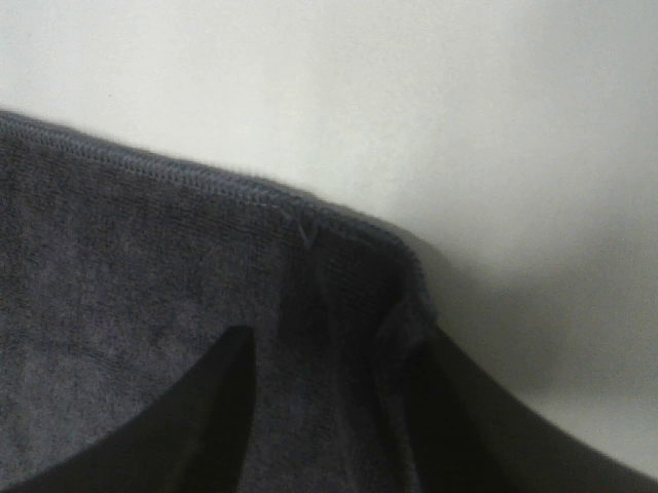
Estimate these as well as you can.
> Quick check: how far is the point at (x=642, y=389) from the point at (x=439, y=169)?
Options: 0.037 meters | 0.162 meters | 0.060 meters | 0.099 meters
0.060 meters
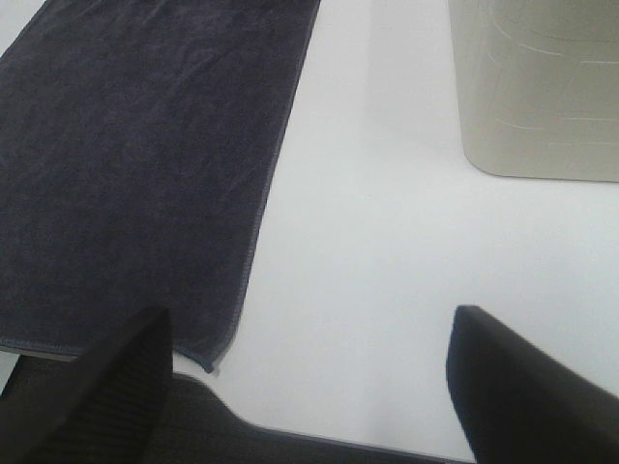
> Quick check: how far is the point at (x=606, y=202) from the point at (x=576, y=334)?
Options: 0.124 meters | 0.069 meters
0.124 meters
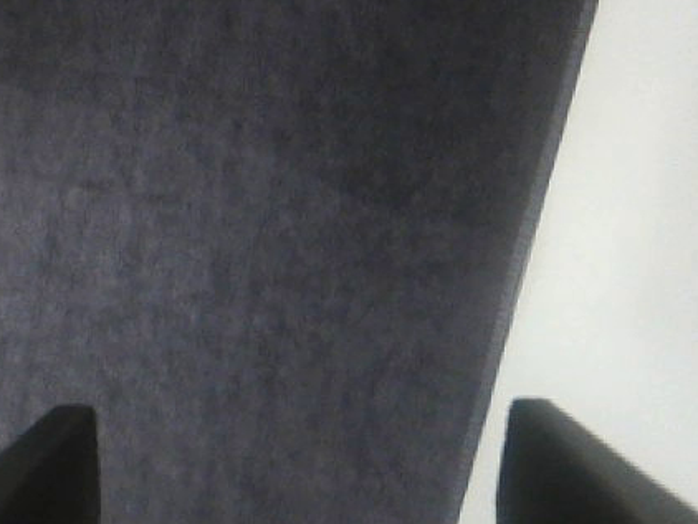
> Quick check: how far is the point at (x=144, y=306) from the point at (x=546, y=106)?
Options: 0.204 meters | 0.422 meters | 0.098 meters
0.204 meters
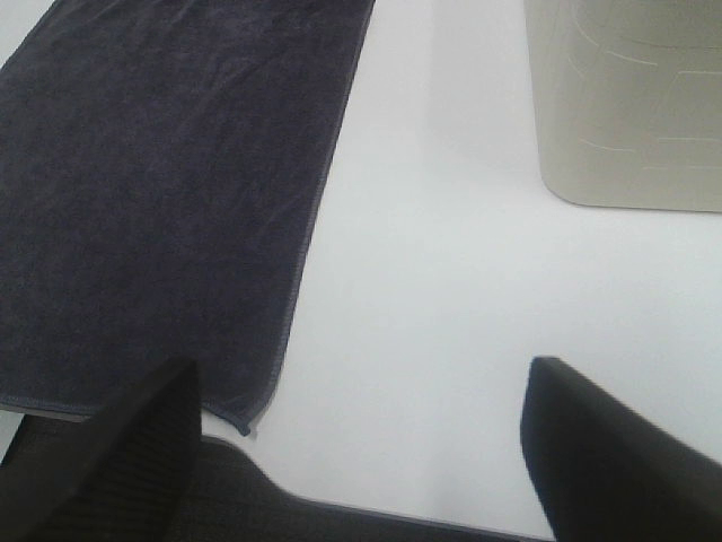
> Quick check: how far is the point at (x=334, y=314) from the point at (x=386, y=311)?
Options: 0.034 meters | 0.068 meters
0.034 meters
